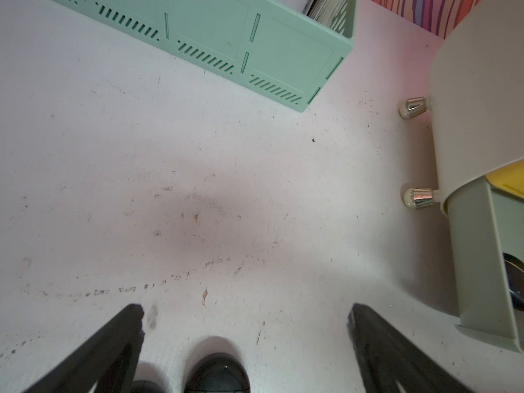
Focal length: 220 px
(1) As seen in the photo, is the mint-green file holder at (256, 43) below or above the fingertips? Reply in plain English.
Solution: In the photo, the mint-green file holder at (256, 43) is above the fingertips.
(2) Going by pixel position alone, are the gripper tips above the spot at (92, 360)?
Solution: Yes.
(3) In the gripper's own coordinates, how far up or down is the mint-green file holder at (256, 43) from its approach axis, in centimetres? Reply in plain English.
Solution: Shift 11 cm up.
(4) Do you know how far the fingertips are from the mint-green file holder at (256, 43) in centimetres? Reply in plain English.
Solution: About 21 cm.
